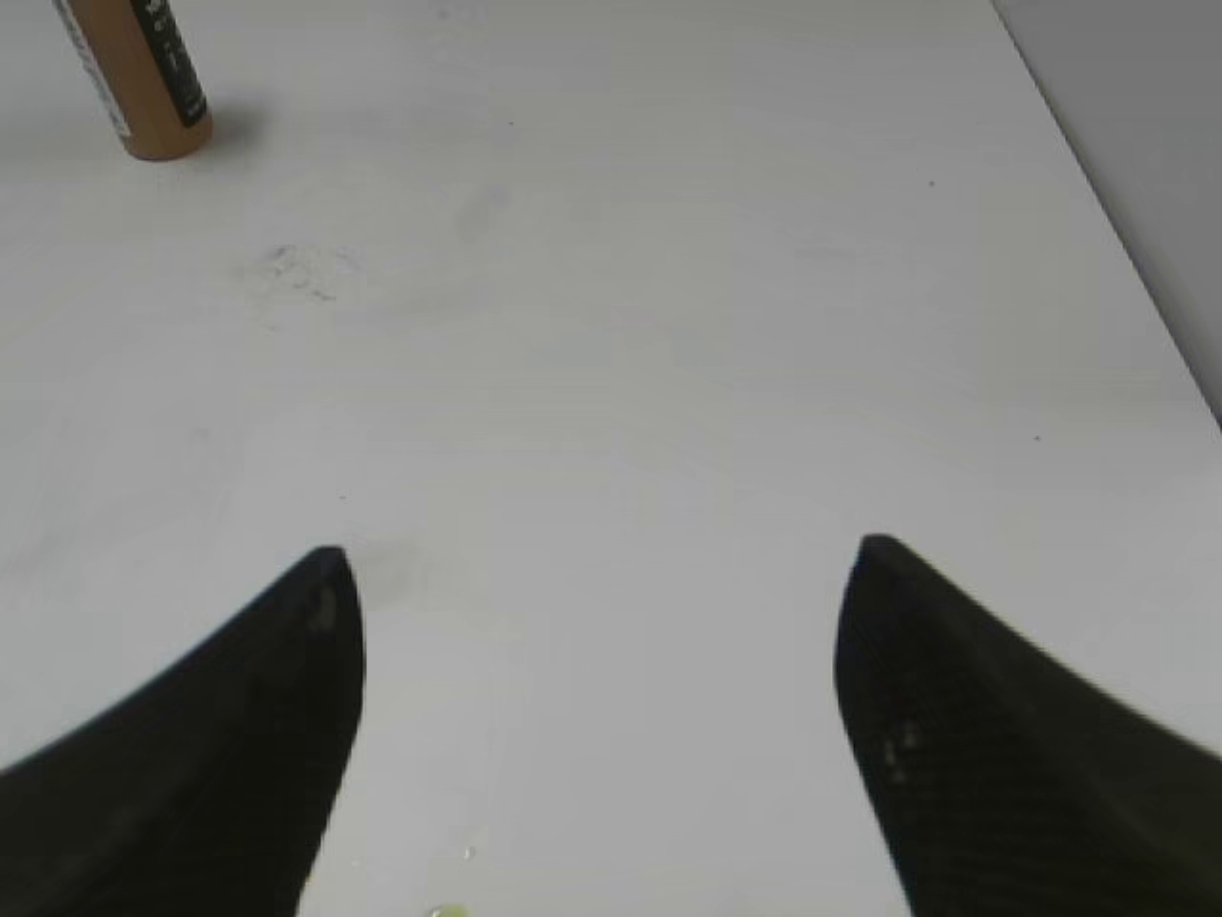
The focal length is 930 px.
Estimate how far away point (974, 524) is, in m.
0.380
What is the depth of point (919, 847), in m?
0.101
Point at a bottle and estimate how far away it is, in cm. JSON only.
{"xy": [128, 42], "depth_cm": 46.9}
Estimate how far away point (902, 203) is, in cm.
50.0
